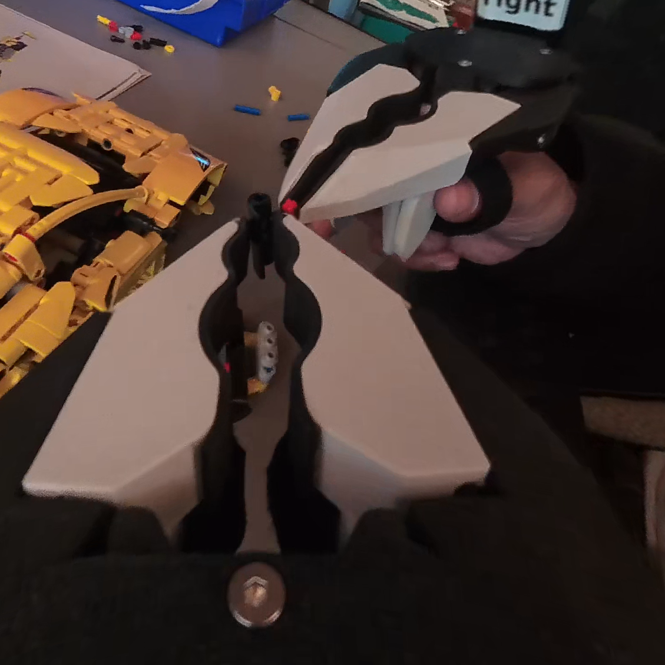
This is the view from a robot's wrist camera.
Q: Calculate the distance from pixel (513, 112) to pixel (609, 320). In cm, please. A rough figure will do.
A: Looks like 19 centimeters.
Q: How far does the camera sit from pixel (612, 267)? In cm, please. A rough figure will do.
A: Its depth is about 30 centimeters.
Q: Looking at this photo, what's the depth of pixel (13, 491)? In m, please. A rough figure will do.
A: 0.06 meters, roughly.
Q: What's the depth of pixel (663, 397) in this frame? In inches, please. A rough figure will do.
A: Estimated at 12 inches.
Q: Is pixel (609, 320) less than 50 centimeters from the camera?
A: yes
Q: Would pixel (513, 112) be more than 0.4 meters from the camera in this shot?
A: no
